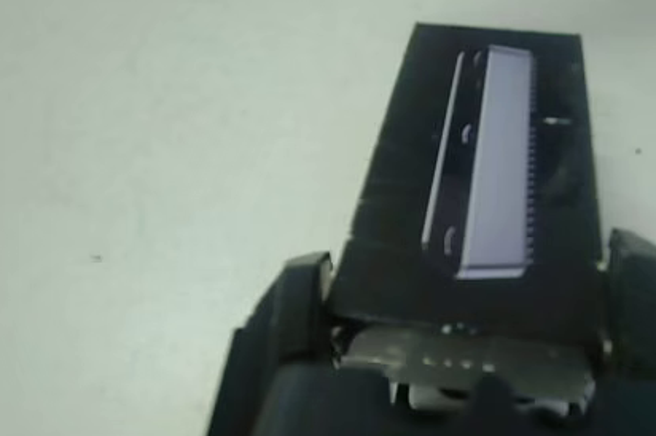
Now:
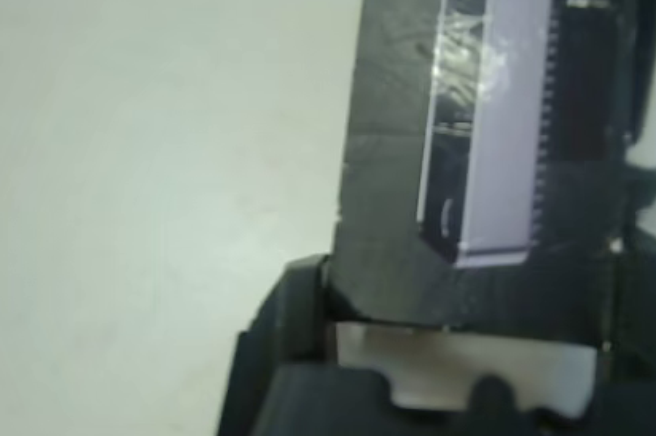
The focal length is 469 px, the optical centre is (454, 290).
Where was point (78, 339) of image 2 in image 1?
out of view
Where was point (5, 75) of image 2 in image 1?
out of view
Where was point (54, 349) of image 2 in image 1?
out of view
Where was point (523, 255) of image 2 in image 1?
moved
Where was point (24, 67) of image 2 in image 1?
out of view
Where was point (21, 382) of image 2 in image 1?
out of view
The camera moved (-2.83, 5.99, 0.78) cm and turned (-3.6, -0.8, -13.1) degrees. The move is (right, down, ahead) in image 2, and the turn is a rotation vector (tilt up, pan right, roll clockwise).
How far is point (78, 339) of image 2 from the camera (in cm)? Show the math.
Same point in image 1: out of view, so can't triangulate
Depth by eye ~ 11.3 cm
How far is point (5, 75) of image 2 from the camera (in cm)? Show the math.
Same point in image 1: out of view, so can't triangulate
Depth by eye ~ 13.7 cm
